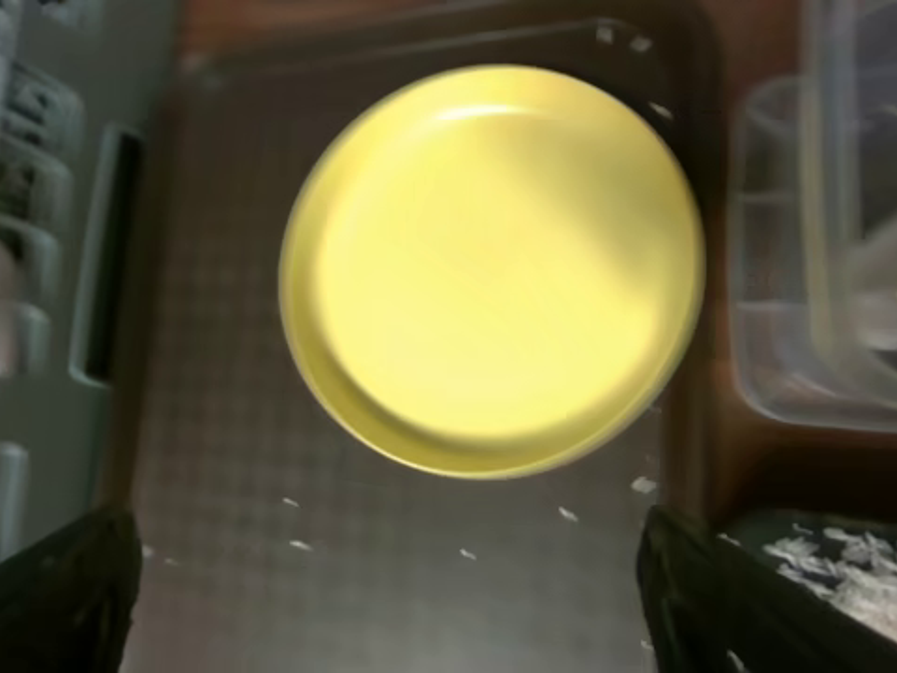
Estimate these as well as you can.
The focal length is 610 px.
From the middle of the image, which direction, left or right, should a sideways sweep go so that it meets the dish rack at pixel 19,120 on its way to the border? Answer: left
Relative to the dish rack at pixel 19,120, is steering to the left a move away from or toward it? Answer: toward
